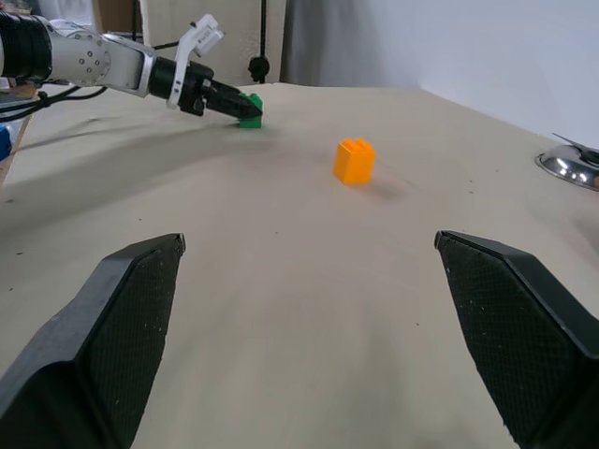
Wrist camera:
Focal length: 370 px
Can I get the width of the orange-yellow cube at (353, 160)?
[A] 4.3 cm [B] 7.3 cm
[A] 4.3 cm
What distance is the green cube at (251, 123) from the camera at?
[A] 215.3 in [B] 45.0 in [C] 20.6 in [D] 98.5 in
[C] 20.6 in
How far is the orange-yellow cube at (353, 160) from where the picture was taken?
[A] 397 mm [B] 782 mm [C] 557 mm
[A] 397 mm
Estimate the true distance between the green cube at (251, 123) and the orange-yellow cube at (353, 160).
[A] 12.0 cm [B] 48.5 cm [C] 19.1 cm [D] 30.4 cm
[C] 19.1 cm
